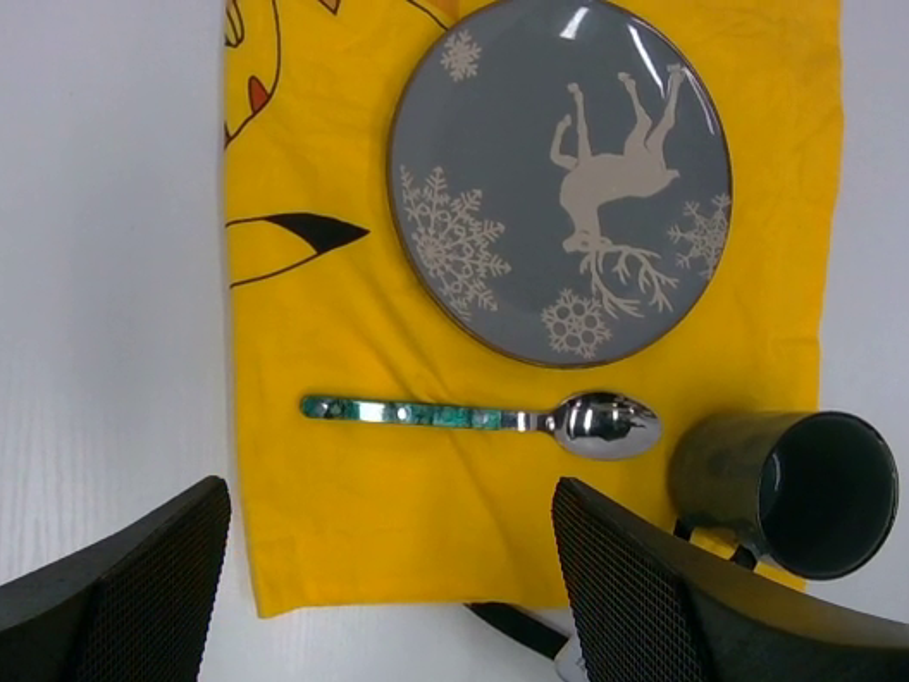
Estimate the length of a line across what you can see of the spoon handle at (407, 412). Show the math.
Real size ≈ 13.4 cm
Edge pixels: (301, 406), (530, 421)
Apparent size = √((530 − 301)² + (421 − 406)²) = 229 px
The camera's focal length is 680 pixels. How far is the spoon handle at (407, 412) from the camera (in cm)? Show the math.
Depth = focal length × real size ÷ apparent size = 680 × 13.4 ÷ 229 = 39.8 cm
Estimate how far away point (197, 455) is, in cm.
36.8
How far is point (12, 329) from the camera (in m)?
0.348
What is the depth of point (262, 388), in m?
0.368
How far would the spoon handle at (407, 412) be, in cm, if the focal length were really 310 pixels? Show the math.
Depth = focal length × real size ÷ apparent size = 310 × 13.4 ÷ 229 = 18.1 cm
